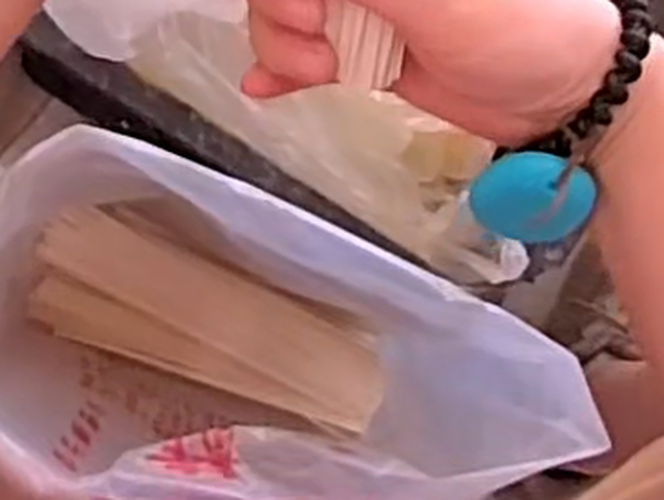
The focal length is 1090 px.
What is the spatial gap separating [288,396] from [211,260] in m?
0.106

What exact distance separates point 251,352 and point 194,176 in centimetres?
27.1

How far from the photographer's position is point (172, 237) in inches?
29.14

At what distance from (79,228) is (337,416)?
20.8 centimetres

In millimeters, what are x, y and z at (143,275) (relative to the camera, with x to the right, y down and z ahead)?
(-124, 17, 716)

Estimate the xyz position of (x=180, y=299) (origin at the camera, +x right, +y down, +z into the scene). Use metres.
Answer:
(-0.100, 0.032, 0.718)

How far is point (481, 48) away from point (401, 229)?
0.269 m

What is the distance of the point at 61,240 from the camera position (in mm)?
704

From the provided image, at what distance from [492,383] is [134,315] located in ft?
0.790

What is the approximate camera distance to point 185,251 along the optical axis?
737 millimetres

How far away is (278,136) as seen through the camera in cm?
54.2

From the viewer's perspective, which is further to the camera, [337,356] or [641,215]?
[337,356]

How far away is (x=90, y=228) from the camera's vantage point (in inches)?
27.83

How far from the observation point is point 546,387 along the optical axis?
56.5 cm

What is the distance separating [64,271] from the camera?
709 millimetres

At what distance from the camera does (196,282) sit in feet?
2.394

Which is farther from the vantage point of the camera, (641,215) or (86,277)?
(86,277)

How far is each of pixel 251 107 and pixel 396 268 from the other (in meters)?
0.114

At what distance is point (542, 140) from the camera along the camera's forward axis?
13.44 inches

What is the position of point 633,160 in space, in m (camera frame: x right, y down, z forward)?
(0.091, -0.027, 0.329)
